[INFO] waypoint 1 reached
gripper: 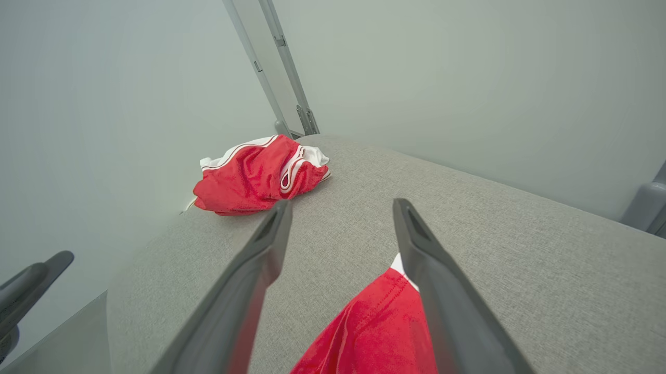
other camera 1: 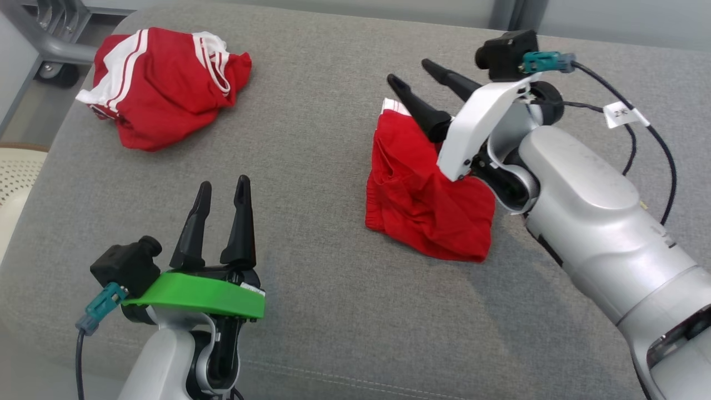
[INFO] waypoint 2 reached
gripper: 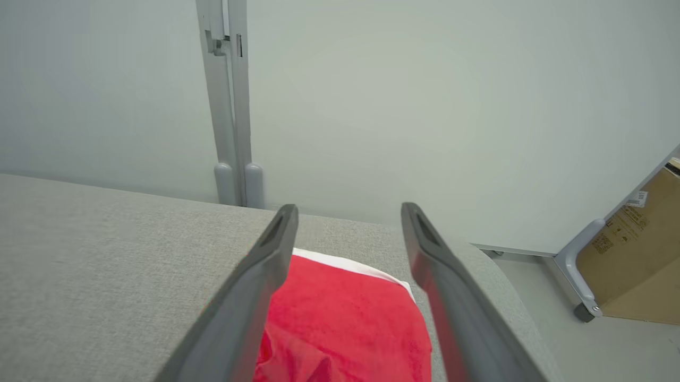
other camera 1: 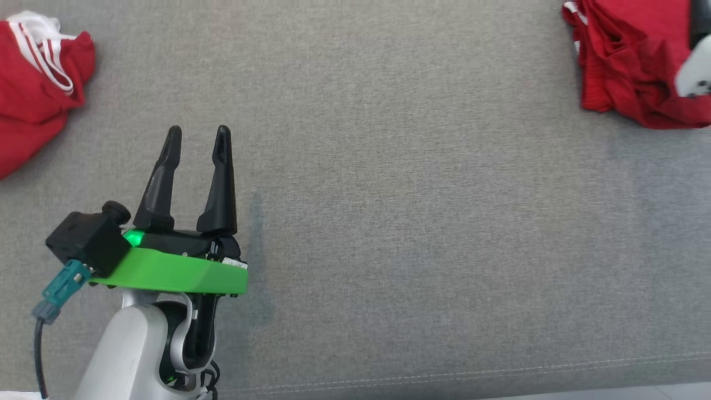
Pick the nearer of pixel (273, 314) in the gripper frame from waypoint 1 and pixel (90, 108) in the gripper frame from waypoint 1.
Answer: pixel (273, 314) in the gripper frame from waypoint 1
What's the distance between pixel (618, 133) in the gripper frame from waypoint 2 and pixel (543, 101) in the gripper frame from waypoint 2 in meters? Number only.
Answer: 0.161
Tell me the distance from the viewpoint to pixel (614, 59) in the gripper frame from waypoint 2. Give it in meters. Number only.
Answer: 0.376
